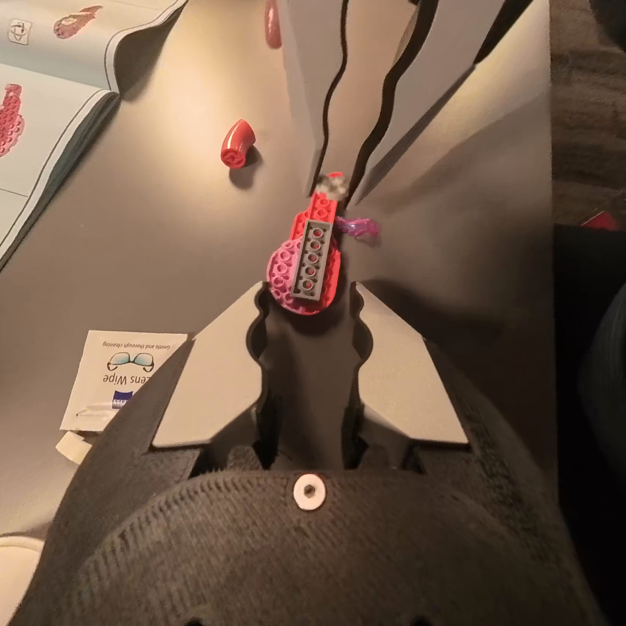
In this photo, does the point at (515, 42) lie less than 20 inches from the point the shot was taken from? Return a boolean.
true
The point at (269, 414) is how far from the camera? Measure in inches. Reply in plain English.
The point at (269, 414) lies at roughly 5.2 inches from the camera.
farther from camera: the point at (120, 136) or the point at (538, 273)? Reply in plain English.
Comparing the point at (538, 273) and the point at (120, 136), the more distant object is the point at (120, 136).
